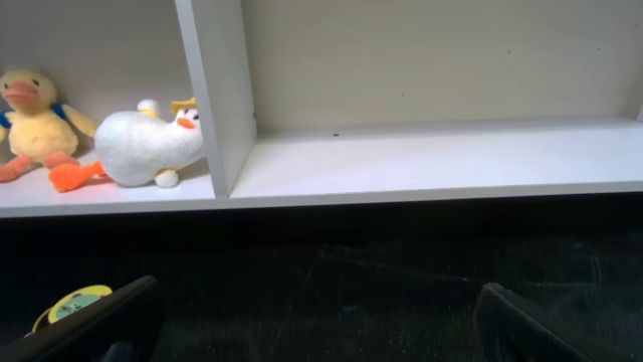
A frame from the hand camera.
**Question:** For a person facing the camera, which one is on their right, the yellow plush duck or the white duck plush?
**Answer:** the yellow plush duck

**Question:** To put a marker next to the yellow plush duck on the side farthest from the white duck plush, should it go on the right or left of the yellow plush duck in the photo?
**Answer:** left

